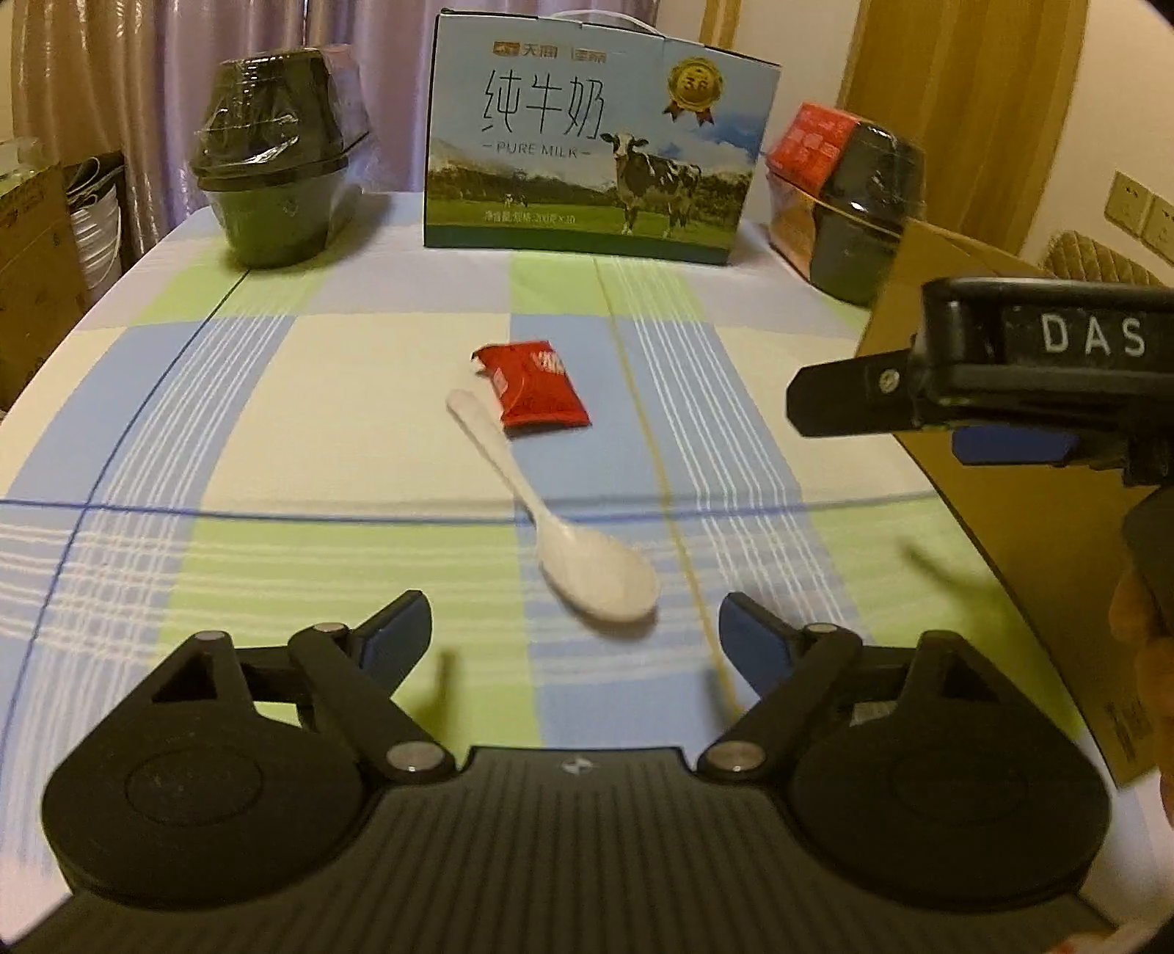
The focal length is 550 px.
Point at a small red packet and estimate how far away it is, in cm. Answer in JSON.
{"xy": [527, 376], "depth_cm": 27.1}
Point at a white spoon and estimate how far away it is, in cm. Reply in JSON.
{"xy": [609, 581], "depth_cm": 20.2}
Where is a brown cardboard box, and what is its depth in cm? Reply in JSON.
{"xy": [1045, 528], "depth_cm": 20.3}
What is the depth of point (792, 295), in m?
0.453
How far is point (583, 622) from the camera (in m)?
0.198
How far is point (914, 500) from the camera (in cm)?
27.4
